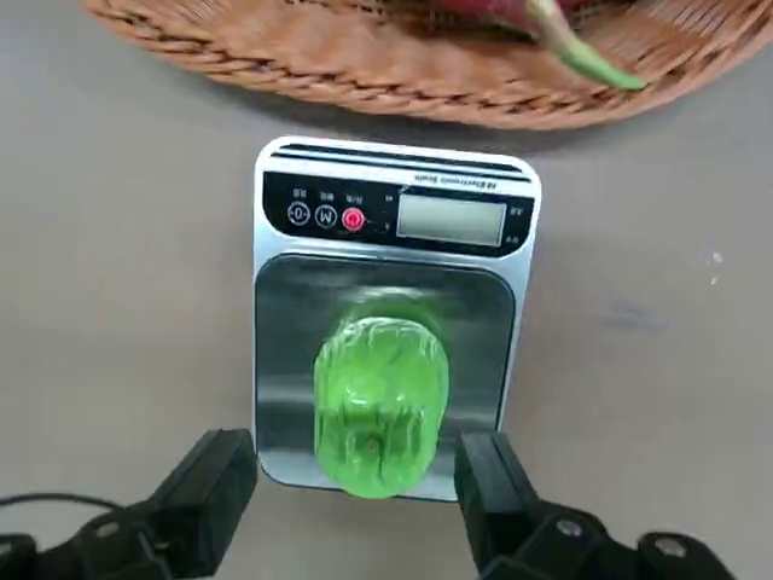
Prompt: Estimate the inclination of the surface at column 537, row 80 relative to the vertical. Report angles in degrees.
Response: 30

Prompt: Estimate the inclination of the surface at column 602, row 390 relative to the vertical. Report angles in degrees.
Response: 90

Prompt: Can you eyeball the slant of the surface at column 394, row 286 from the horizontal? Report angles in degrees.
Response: 6

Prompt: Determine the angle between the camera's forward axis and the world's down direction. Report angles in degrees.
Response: 16

